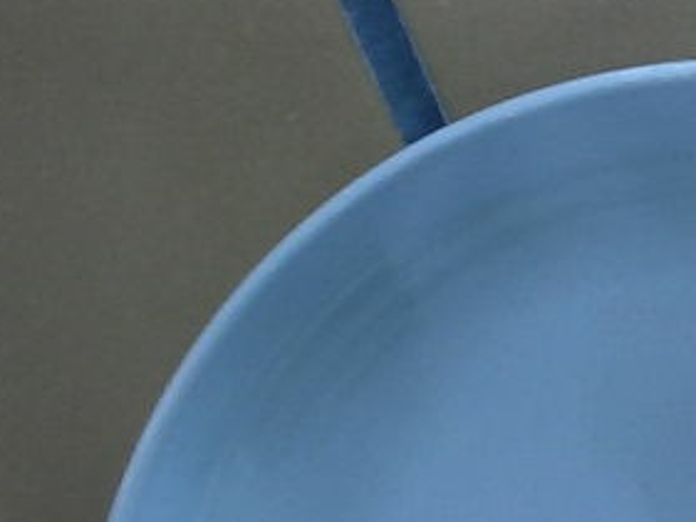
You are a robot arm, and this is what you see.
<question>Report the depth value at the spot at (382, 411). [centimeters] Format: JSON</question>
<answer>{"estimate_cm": 19.7}</answer>
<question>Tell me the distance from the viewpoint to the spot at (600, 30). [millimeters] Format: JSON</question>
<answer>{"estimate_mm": 196}</answer>
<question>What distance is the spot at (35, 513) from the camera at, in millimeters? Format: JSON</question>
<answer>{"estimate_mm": 221}</answer>
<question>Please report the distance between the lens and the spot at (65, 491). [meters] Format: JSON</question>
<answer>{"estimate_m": 0.219}</answer>
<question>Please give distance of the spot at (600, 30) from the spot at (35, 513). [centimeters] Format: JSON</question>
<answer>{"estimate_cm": 13.6}</answer>
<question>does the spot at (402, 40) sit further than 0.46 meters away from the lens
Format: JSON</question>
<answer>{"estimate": false}</answer>
